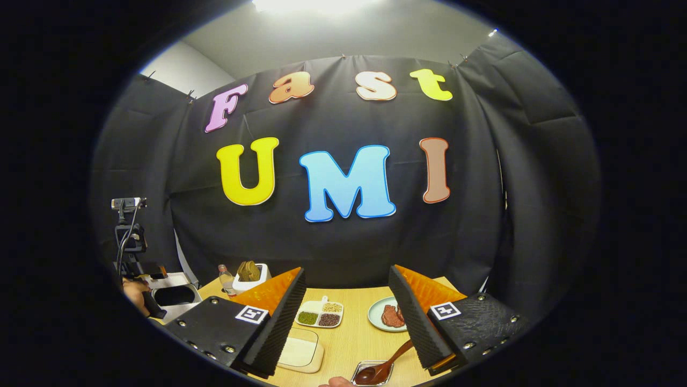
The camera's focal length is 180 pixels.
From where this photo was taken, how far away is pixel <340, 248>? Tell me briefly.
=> 668 millimetres, roughly.
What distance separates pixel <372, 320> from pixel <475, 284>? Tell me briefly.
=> 612 millimetres or so.
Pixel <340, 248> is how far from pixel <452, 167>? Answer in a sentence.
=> It's about 625 millimetres.
